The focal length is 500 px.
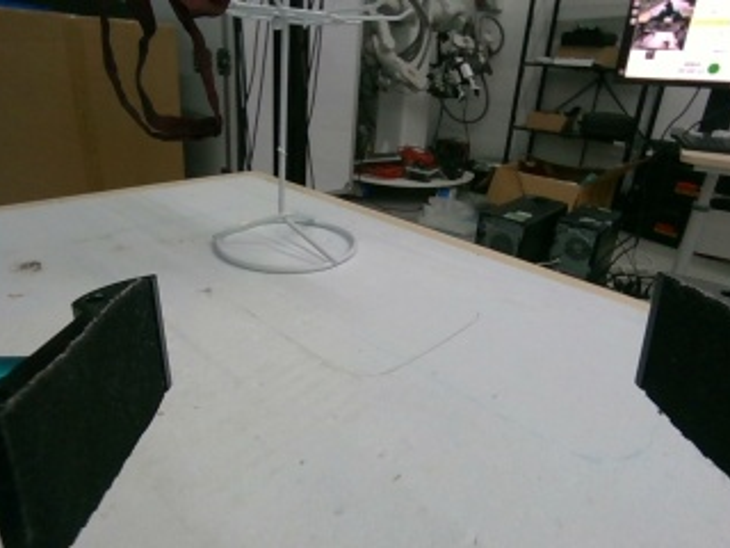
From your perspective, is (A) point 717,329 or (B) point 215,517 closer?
(A) point 717,329

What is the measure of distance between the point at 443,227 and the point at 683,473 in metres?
2.570

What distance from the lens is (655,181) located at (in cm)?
250.1

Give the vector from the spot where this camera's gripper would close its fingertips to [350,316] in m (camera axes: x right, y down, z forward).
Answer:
(-0.016, 0.024, 0.250)

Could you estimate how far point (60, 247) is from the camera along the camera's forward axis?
44.3 centimetres

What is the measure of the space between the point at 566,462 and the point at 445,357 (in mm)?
98

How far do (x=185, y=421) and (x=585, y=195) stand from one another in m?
2.523

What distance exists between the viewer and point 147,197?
0.602m

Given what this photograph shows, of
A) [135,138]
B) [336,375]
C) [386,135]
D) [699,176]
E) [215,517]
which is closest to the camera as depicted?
[215,517]

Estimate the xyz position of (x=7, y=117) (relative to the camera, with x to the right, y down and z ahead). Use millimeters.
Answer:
(-1169, -512, 1572)

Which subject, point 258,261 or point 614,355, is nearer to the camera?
point 614,355

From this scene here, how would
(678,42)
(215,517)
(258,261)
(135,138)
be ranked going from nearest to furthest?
1. (215,517)
2. (258,261)
3. (678,42)
4. (135,138)

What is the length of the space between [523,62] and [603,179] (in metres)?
1.039

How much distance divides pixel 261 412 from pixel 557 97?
341.0 centimetres

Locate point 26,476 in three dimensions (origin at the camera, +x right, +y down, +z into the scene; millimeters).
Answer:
(-37, 22, 53)

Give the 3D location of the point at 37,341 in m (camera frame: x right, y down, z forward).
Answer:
(-0.207, 0.043, 0.305)

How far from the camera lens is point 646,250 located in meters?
2.449

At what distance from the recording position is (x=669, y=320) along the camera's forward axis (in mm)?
82

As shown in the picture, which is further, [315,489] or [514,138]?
[514,138]

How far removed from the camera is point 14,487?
5.2 centimetres

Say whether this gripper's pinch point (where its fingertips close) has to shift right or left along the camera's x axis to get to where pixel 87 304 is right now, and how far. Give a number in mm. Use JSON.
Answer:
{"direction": "left", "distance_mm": 46}

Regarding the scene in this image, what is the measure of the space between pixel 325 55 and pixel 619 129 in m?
1.621

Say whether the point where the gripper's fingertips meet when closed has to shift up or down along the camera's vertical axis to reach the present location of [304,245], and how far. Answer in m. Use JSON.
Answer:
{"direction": "up", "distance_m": 0.034}

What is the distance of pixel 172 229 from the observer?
1.663 ft

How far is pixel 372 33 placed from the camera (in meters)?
2.744

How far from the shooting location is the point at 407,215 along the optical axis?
9.333 feet

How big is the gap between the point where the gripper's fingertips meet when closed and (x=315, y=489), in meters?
0.139
